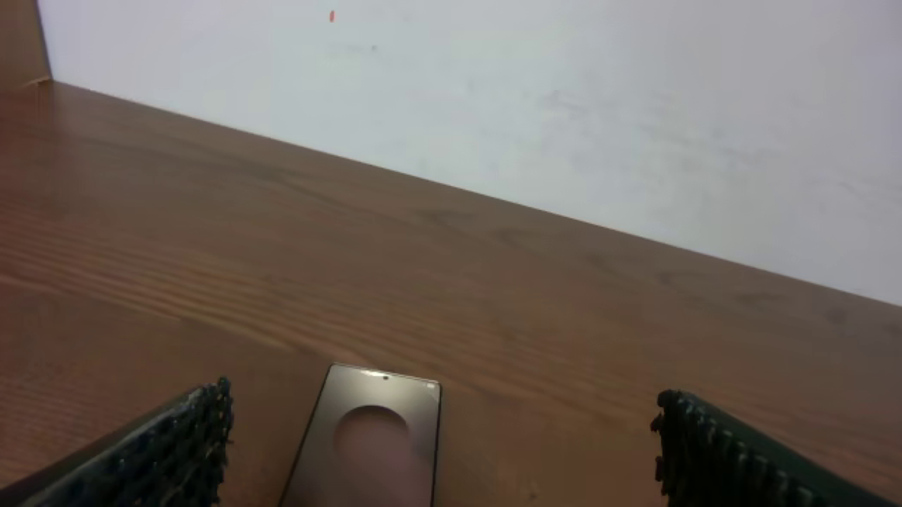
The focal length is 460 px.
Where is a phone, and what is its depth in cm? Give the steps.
Location: (368, 452)
Edge pixels: (305, 434), (437, 446)
Size in pixels = sqrt((437 - 305)^2 + (446 - 434)^2) = 133 px
Physical size ≈ 7.8 cm
Distance = focal length * physical size / size in pixels = 460 * 7.8 / 133 = 27.0 cm
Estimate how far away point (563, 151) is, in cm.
57.9
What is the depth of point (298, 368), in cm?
30.1
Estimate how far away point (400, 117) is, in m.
0.573
